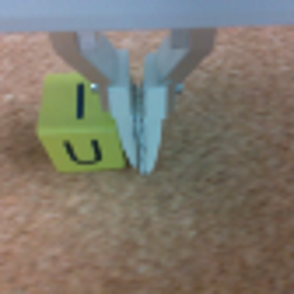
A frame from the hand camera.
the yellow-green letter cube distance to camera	163 mm
